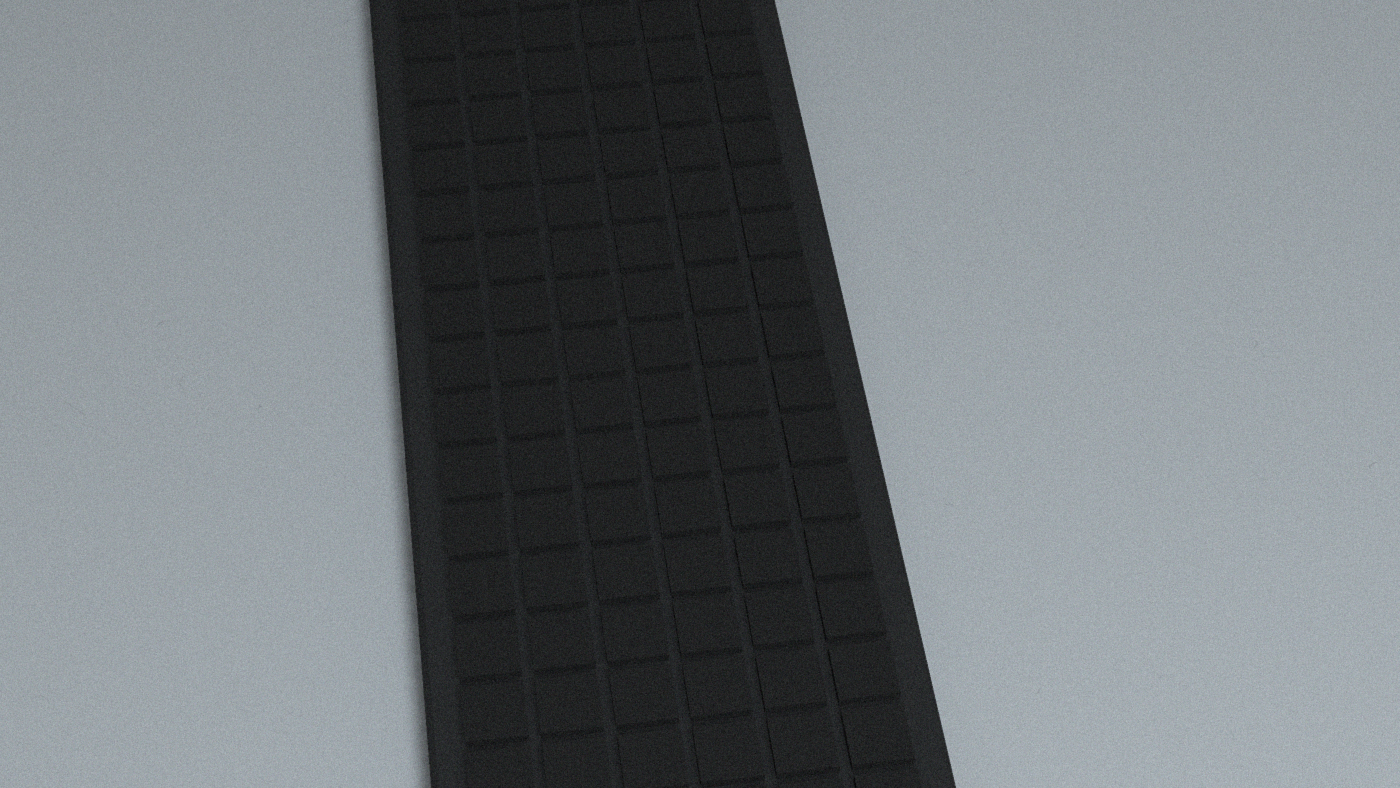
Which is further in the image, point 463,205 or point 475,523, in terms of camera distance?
point 463,205

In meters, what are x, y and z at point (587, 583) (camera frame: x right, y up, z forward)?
(-0.030, -0.050, 0.638)

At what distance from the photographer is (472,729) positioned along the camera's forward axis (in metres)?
0.607

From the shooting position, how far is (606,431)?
0.670 metres

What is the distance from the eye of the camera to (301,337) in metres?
0.707

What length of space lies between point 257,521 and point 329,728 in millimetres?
70

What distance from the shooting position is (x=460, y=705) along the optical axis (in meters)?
0.615

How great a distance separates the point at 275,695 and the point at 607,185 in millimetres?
188

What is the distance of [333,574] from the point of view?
2.152 ft

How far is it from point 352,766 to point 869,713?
0.133m

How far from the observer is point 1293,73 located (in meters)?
0.781

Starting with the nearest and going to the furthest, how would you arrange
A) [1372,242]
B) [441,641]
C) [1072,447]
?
[441,641], [1072,447], [1372,242]

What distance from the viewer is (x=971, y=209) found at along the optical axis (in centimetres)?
74.2

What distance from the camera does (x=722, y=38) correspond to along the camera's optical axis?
0.763m

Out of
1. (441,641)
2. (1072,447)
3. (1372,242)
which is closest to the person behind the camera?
(441,641)

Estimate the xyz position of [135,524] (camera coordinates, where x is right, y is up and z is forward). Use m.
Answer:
(-0.155, -0.036, 0.665)

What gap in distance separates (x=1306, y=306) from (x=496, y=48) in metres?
0.261

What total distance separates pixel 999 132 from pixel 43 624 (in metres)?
0.328

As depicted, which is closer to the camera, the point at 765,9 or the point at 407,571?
the point at 407,571

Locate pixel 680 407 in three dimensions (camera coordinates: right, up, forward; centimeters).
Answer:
(-0.5, -0.4, 67.1)

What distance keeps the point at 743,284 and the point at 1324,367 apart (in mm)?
171

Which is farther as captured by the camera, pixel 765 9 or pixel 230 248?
pixel 765 9

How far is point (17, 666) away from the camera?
63.7cm
